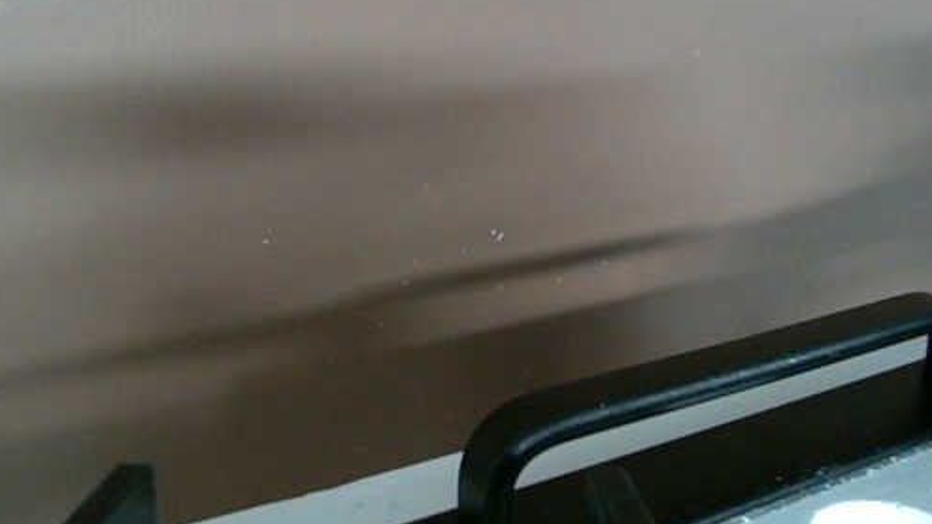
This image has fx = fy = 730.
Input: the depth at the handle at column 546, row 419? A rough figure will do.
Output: 17cm
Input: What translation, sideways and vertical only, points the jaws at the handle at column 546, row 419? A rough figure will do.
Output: right by 4cm, up by 1cm
